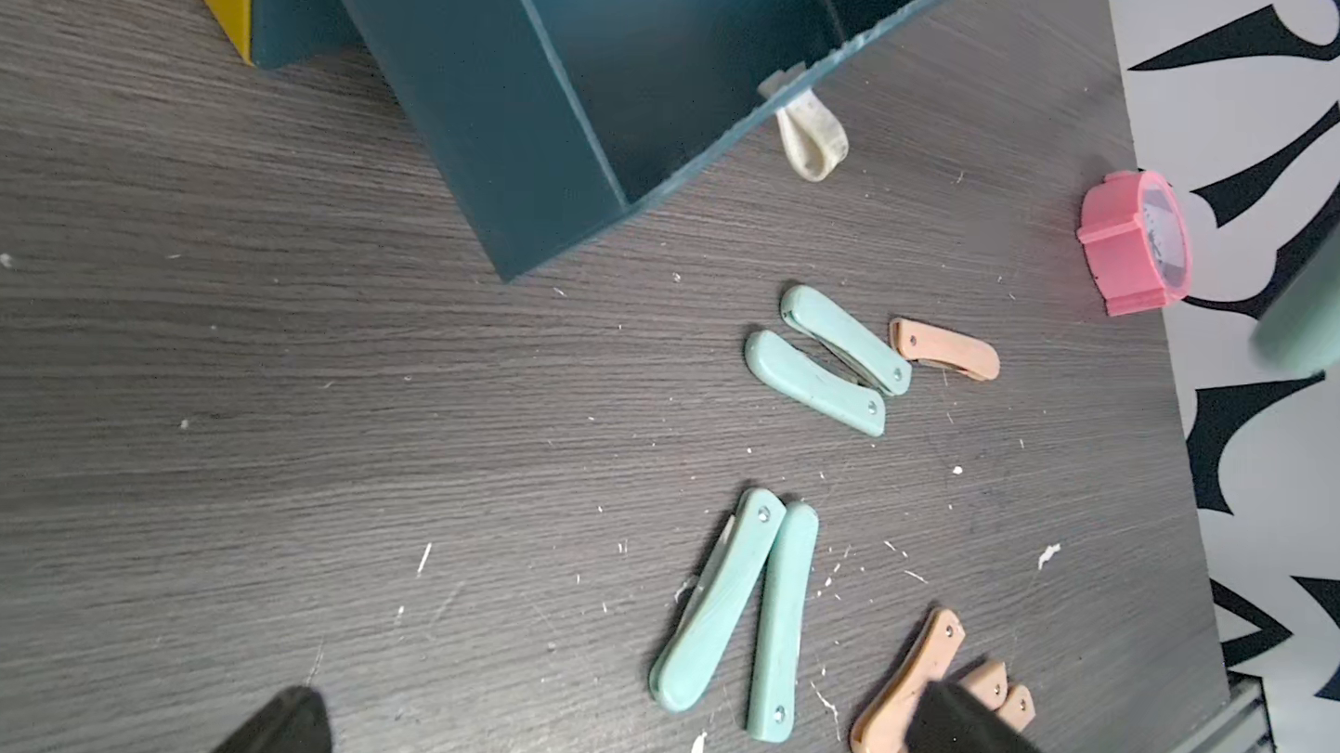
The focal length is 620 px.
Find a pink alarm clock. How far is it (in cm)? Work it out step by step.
Location: (1135, 235)
Edges: (1109, 176), (1162, 305)
Apparent span = √((1162 − 1109)² + (305 − 176)²) = 139 px
True span ≈ 10.9 cm
Depth = focal length × true span ÷ apparent span = 620 × 10.9 ÷ 139 = 48.6 cm
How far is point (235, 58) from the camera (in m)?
0.201
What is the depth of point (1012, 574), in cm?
39.5
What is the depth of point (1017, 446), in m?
0.420
